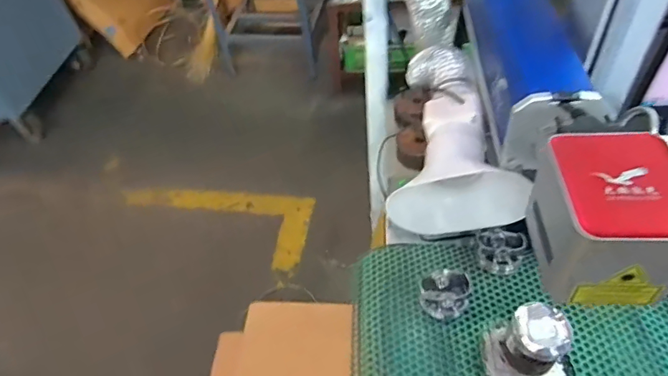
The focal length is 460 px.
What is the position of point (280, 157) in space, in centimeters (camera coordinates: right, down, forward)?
(-32.0, -18.2, 274.0)

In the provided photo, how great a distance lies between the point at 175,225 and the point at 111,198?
293mm

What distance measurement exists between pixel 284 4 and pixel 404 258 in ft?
7.34

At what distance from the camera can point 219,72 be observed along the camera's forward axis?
2.44 meters

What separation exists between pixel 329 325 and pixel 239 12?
6.515ft

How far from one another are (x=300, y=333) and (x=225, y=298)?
57.8cm

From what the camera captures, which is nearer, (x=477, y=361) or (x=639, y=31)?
(x=639, y=31)

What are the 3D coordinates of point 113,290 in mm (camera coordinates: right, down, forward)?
(-922, 428, 1904)

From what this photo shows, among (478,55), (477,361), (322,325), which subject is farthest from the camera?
(322,325)

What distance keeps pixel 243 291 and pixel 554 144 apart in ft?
5.52

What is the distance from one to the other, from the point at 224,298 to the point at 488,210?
151.5cm

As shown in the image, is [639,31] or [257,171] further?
[257,171]

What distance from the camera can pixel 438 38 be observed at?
932mm

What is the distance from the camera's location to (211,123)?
2522 millimetres

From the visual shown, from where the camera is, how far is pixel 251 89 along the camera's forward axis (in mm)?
2549

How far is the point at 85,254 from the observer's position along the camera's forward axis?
189.4 centimetres

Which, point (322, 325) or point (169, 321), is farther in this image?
point (169, 321)

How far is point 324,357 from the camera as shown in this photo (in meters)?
1.38

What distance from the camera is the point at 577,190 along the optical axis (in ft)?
1.22

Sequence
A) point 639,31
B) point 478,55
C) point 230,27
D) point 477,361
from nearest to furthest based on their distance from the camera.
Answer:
1. point 639,31
2. point 477,361
3. point 478,55
4. point 230,27

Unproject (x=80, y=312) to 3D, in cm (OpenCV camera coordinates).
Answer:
(-100.9, 49.8, 181.7)

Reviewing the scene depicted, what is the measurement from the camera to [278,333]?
1470 millimetres

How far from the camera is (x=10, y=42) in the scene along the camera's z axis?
2.12 m
